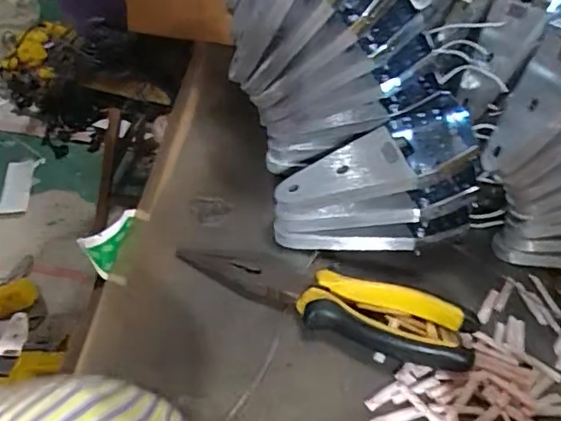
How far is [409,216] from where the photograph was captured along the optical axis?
1.159ft

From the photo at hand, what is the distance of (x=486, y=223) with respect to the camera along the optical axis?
1.293 ft

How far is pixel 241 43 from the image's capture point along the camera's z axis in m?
0.424

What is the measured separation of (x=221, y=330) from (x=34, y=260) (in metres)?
1.157

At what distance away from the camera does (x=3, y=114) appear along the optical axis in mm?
1691

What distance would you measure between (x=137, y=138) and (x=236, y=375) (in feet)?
4.447

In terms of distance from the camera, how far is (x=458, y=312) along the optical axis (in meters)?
0.324

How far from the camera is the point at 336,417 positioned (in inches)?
11.52

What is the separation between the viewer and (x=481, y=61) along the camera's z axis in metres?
0.391

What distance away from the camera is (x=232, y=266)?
351 mm

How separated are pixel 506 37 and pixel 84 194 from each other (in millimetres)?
1333

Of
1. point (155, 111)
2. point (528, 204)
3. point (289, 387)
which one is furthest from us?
point (155, 111)

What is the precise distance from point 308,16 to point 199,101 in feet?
0.677

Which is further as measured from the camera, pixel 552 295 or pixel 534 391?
pixel 552 295

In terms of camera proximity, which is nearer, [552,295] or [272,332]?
[272,332]

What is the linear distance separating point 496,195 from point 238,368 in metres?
0.255

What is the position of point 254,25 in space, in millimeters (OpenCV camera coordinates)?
(-20, -145, 415)

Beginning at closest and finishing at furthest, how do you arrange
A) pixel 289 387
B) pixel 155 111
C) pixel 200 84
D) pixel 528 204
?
1. pixel 289 387
2. pixel 528 204
3. pixel 200 84
4. pixel 155 111

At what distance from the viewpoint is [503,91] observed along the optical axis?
367 mm

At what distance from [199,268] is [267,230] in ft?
0.211

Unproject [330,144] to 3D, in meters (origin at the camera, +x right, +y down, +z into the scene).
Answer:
(0.040, -0.052, 0.418)

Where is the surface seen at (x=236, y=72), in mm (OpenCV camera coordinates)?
(-34, -106, 408)

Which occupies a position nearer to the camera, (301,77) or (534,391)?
(534,391)
